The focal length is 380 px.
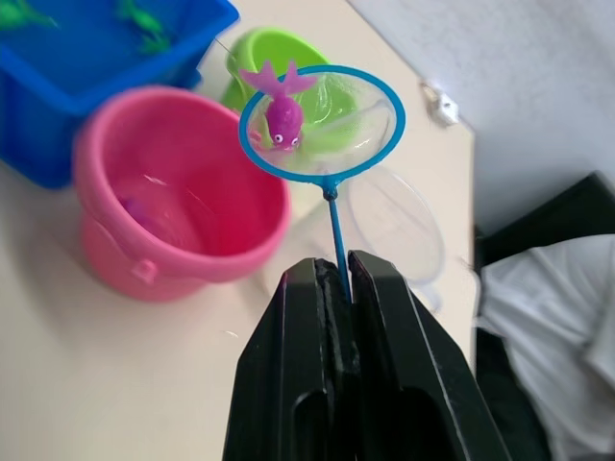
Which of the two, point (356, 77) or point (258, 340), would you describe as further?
point (356, 77)

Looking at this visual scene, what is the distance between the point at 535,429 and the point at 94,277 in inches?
36.11

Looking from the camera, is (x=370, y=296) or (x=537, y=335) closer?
(x=370, y=296)

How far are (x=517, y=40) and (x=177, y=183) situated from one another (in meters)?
0.67

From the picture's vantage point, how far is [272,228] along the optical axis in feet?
0.72

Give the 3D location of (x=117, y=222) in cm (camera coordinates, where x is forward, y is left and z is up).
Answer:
(16.2, 8.3, 0.3)

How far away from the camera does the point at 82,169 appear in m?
0.17

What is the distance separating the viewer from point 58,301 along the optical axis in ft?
0.68

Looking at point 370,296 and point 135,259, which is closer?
point 370,296

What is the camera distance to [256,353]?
0.06m

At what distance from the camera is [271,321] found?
0.221 feet

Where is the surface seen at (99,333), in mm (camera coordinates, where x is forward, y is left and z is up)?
(213, 119, -60)

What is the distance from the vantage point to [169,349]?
0.23 m

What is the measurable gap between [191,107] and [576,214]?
3.067 ft

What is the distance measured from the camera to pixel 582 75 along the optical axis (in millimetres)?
662

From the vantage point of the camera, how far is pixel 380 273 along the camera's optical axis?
75mm

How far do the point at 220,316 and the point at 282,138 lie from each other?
0.475ft

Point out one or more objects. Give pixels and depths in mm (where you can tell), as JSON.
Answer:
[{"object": "pink toy fish", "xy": [280, 109], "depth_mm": 172}, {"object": "clear cup", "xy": [399, 231]}]
